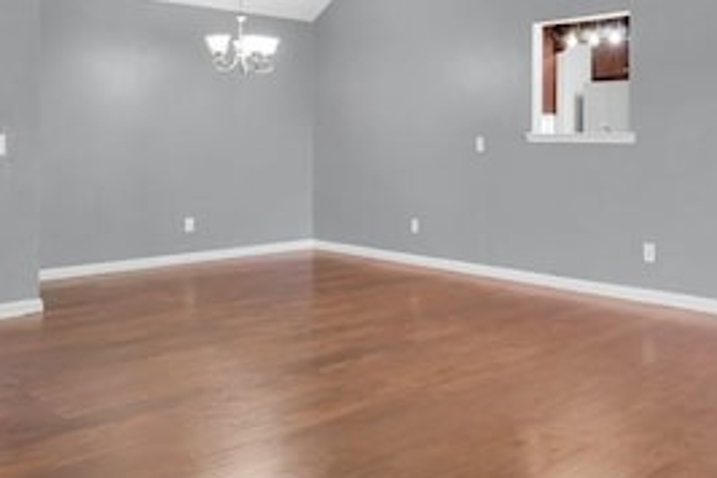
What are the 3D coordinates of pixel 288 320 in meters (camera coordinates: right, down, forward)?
(-0.44, 0.53, 5.42)

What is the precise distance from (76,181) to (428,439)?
5143 millimetres

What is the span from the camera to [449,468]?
297cm

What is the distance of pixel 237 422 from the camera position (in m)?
3.56

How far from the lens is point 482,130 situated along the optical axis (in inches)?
263

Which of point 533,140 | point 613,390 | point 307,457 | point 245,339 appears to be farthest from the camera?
point 533,140

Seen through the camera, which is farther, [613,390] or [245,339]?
[245,339]

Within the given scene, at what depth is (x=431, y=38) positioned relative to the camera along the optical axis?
23.2ft

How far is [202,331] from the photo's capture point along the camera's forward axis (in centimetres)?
521

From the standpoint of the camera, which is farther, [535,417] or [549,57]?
[549,57]

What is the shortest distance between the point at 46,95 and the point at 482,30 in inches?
154

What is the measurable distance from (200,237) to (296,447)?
511 cm

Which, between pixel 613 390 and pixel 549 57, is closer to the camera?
pixel 613 390

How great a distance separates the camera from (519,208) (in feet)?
21.1

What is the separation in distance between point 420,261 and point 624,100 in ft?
8.25

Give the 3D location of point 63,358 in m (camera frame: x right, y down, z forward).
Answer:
(-1.63, 0.64, 4.71)

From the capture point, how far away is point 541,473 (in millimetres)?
2863

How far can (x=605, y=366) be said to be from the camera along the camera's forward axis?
13.5 feet

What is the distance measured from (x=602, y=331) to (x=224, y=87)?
4.90 metres

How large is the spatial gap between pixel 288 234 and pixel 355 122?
1.52m

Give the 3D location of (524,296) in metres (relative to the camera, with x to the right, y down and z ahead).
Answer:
(1.34, 0.44, 5.93)

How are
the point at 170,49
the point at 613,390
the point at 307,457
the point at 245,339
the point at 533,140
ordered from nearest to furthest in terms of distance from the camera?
the point at 307,457
the point at 613,390
the point at 245,339
the point at 533,140
the point at 170,49

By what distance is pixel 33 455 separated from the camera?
3.34m
